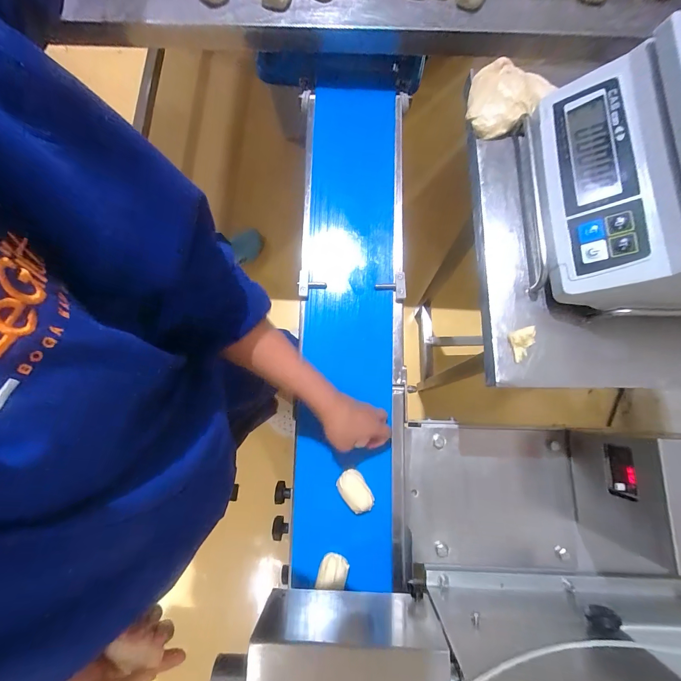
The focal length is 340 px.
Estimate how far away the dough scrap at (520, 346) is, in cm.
37.2
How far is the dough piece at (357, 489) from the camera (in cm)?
53.0
